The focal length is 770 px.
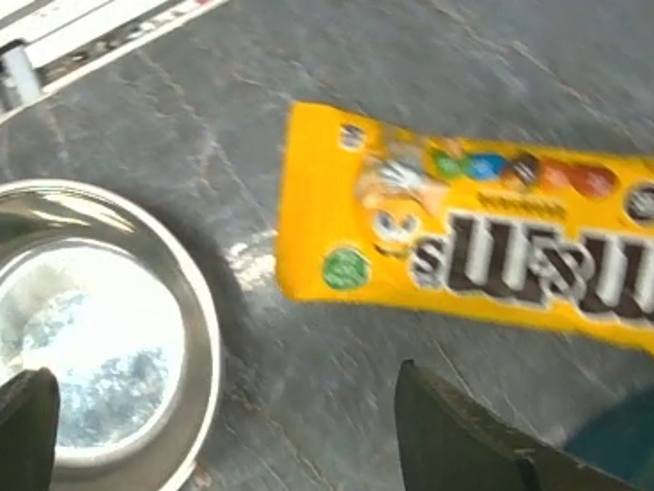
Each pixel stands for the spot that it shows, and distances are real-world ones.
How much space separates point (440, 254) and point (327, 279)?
0.123ft

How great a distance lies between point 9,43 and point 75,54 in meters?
0.03

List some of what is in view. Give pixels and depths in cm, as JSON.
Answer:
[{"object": "steel bowl", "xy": [48, 344], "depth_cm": 27.1}]

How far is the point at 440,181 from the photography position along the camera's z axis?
25.0cm

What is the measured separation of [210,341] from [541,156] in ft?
0.40

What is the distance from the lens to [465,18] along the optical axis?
0.890 ft

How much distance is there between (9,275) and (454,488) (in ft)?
0.70

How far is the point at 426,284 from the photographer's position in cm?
25.1

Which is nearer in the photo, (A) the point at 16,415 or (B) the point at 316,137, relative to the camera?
(A) the point at 16,415

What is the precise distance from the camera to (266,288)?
0.884 feet

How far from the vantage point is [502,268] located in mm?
248

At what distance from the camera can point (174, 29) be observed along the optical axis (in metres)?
0.28

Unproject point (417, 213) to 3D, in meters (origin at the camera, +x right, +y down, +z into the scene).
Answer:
(0.028, -0.010, 0.250)

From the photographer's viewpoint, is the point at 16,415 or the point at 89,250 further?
the point at 89,250

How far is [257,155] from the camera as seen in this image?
27.2cm

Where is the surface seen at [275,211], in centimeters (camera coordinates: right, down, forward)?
(-1.9, -1.2, 27.0)

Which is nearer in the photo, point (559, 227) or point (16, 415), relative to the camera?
point (16, 415)

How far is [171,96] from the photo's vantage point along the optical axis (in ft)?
0.90
